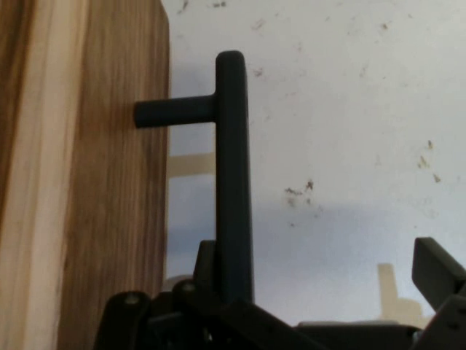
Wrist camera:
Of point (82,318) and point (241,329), point (241,329) is higher.
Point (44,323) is 11.9 cm above the work surface.
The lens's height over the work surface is 25.0 cm.
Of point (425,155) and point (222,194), point (425,155) is lower.
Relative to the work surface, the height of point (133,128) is 6.8 cm.
